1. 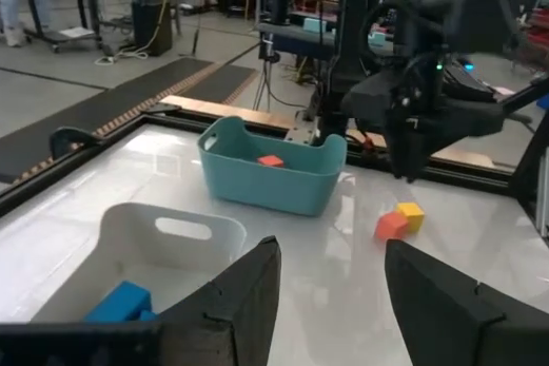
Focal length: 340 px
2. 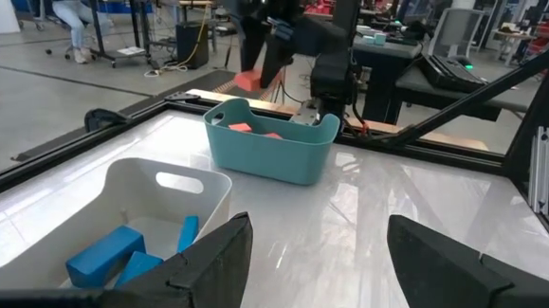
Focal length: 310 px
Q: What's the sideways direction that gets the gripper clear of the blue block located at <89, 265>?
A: Right
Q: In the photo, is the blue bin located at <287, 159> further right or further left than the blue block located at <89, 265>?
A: Right
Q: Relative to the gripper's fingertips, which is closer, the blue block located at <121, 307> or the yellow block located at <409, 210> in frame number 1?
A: The blue block
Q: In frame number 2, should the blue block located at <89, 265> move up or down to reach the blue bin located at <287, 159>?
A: Up
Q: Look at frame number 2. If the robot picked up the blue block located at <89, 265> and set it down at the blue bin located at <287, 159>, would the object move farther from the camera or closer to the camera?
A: Farther
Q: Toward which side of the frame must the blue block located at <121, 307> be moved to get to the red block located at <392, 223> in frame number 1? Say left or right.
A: Right
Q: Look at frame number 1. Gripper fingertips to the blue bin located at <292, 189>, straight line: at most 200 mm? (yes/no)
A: No
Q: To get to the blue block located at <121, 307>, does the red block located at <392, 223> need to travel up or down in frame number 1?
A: Down
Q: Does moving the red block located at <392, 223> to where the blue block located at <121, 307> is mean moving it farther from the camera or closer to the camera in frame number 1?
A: Closer
